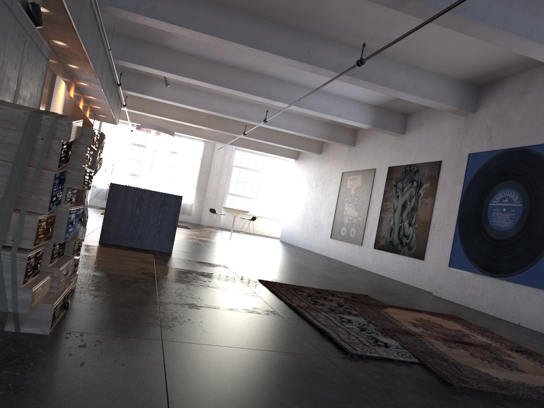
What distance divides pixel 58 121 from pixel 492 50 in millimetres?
6512

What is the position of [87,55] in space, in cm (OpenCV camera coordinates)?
(-297, -231, 683)

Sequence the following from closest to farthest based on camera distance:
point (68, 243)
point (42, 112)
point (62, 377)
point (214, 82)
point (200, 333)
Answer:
point (62, 377) < point (42, 112) < point (200, 333) < point (68, 243) < point (214, 82)

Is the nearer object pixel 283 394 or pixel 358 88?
pixel 283 394

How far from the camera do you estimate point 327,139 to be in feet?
46.1

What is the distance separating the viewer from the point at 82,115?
1112 centimetres

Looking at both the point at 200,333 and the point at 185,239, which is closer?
the point at 200,333

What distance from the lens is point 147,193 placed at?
25.0 ft

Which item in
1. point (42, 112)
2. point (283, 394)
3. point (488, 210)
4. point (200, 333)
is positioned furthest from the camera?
point (488, 210)

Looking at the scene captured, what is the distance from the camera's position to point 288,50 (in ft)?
25.0

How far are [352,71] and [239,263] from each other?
379 centimetres

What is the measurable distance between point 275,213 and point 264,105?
9935mm

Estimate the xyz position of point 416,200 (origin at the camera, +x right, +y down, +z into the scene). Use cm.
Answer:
(277, -31, 1045)

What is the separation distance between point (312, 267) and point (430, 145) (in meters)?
3.72

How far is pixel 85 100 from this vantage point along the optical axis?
1044cm

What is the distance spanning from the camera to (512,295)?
705 cm

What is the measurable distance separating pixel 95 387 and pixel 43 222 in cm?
104

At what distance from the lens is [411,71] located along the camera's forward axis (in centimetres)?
830

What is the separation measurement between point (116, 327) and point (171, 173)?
18757 millimetres

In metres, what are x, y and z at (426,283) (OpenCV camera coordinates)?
(2.73, 1.41, 9.53)

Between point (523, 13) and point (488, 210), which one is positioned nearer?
point (523, 13)

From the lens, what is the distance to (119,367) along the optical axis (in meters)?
2.34

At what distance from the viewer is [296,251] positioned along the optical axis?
14462 millimetres
